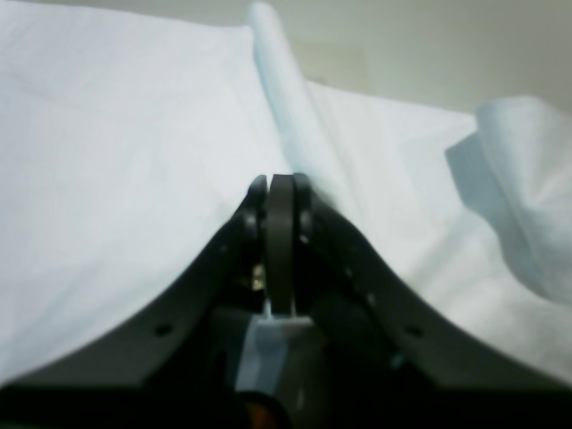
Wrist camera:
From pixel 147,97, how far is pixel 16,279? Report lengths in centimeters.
12 cm
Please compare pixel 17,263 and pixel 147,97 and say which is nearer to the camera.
Pixel 17,263
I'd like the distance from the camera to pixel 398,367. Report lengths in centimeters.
5 cm
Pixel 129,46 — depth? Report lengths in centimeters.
21 cm
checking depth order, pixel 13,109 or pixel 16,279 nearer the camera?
Pixel 16,279
